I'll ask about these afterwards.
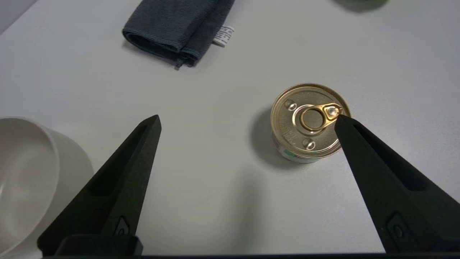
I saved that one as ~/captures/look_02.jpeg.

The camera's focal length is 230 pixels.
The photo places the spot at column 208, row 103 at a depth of 26.8 cm.
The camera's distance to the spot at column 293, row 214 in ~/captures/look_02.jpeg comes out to 22.2 cm.
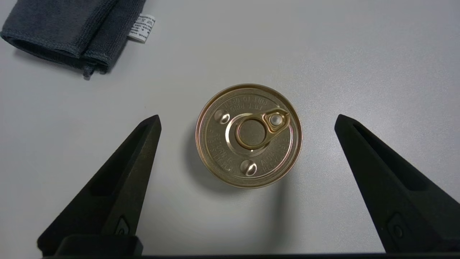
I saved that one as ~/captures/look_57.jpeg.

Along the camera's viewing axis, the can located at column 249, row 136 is 15.0 cm out.
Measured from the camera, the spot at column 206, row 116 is 15.4 cm away.
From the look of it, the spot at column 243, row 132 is 15.0 cm from the camera.
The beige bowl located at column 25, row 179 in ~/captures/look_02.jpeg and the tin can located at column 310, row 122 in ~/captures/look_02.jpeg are 29.8 cm apart.
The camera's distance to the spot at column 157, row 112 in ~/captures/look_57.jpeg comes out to 21.2 cm.
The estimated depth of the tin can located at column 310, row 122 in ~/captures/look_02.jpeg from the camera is 19.6 cm.
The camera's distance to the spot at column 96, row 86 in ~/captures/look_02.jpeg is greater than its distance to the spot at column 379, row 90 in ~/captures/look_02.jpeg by 4.8 cm.
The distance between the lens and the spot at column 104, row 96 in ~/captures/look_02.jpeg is 29.0 cm.
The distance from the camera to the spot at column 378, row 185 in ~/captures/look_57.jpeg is 8.5 cm.
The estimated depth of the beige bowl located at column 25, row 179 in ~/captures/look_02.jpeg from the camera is 24.7 cm.
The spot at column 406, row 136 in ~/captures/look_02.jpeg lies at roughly 23.0 cm from the camera.
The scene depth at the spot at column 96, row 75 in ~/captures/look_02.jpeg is 30.2 cm.
